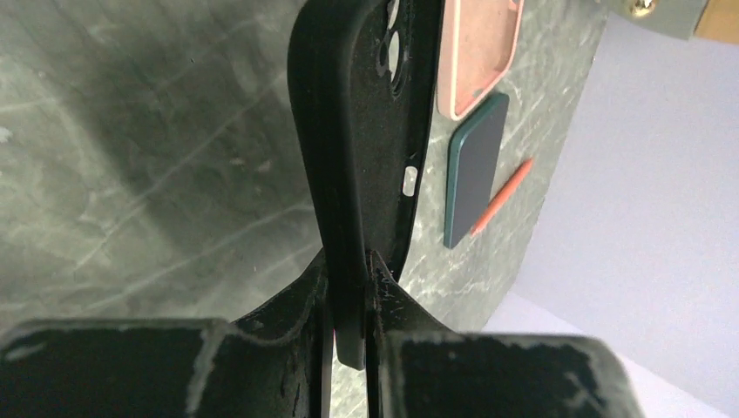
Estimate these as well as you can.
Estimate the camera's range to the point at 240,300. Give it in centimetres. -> About 17.3 cm
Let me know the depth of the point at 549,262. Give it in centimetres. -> About 83.8 cm
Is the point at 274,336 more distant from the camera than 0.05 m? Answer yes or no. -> Yes
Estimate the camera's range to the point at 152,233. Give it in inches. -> About 4.9 in
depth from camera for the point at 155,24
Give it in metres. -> About 0.097 m
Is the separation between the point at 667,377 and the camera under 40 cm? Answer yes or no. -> No
